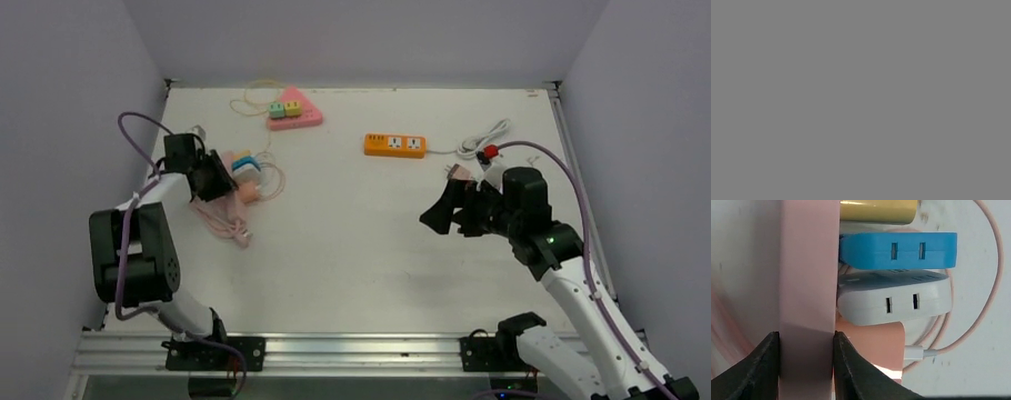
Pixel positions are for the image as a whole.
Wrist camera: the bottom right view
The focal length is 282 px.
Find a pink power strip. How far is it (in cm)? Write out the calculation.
Pixel: (808, 222)
Endpoints: (779, 285), (835, 286)
Size in the image = √((835 - 779)² + (286 - 285)²) = 56 px
Physical size ≈ 2.5 cm
Depth = focal length × physical size / size in the image = 282 × 2.5 / 56 = 12.6 cm
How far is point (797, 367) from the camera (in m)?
0.131
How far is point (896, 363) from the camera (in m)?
0.156
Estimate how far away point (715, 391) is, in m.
0.075
